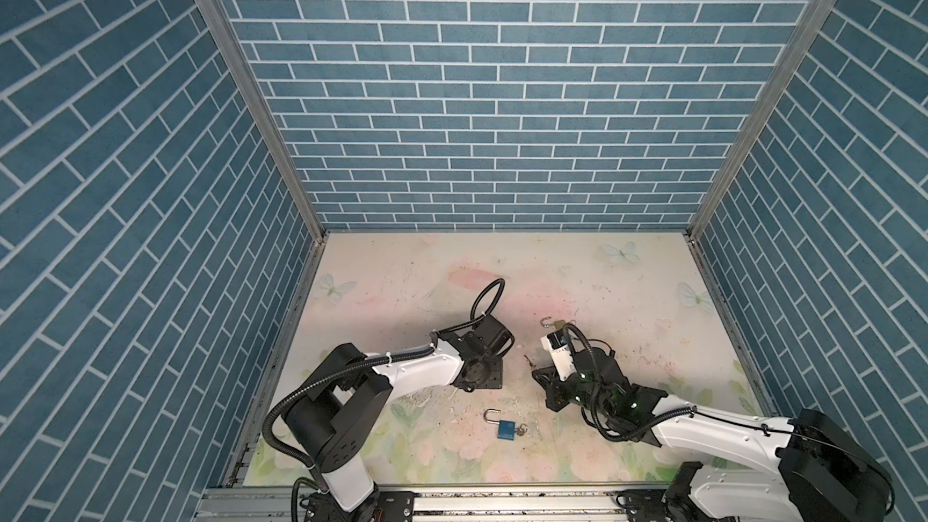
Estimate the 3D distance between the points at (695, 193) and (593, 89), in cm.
47.8
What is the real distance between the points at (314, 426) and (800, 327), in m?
0.953
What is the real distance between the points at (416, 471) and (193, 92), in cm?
85.6
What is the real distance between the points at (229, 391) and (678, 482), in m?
0.912
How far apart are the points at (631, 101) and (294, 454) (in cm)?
97.2
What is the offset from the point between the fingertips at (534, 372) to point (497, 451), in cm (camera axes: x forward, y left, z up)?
-1.8, 7.9, -15.9
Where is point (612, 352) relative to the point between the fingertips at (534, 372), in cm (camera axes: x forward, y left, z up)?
-12.1, -13.1, 7.1
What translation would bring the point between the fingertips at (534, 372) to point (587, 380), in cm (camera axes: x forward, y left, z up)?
-18.6, -7.0, 3.7
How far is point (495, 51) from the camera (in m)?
0.858
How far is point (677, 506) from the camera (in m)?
0.656
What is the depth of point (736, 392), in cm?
92.0
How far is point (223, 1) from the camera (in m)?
0.788
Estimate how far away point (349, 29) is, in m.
0.821
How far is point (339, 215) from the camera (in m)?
1.231
